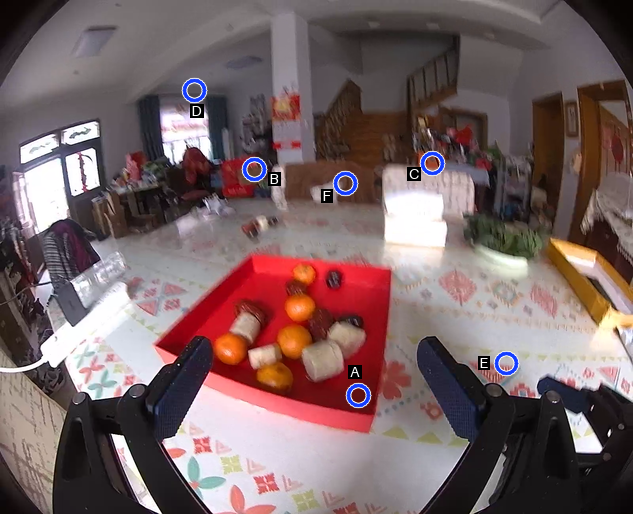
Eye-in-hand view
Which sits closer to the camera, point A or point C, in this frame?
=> point A
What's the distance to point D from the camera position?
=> about 14.9 feet
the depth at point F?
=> about 3.2 feet
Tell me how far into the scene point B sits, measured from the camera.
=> about 8.7 feet
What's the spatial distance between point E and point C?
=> about 8.8 feet
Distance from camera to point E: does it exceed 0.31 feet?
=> yes
